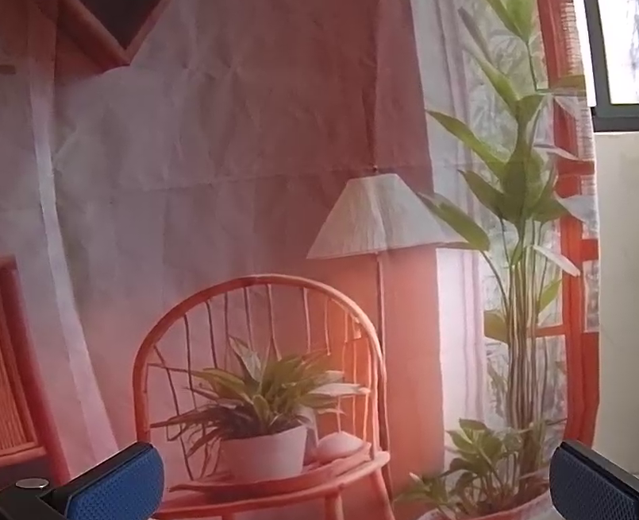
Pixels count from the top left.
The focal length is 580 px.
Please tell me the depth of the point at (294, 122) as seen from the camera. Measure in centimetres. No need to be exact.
86 centimetres
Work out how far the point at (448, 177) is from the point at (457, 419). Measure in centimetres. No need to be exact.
43 centimetres
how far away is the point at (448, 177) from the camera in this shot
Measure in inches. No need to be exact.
37 inches
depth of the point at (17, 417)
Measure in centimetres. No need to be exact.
77 centimetres
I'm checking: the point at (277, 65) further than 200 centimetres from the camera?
no
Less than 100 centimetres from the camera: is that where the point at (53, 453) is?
yes
